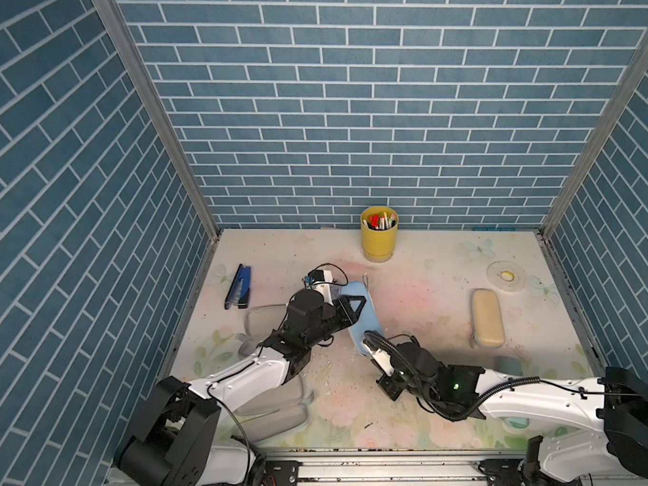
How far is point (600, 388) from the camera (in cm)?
46.6
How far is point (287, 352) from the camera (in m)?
0.631
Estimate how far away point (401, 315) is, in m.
1.016
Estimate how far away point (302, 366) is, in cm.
66.2
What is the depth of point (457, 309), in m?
1.036
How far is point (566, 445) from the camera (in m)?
0.590
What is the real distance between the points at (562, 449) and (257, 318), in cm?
76.3
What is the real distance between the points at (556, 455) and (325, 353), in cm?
56.6
